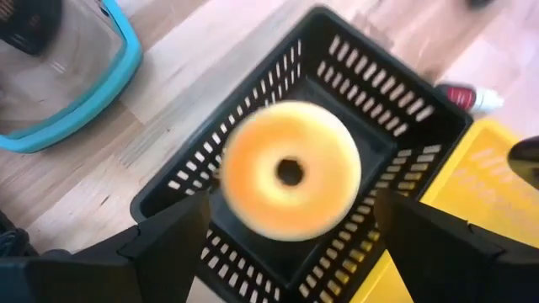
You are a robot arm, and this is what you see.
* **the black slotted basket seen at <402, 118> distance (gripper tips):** 11.1 cm
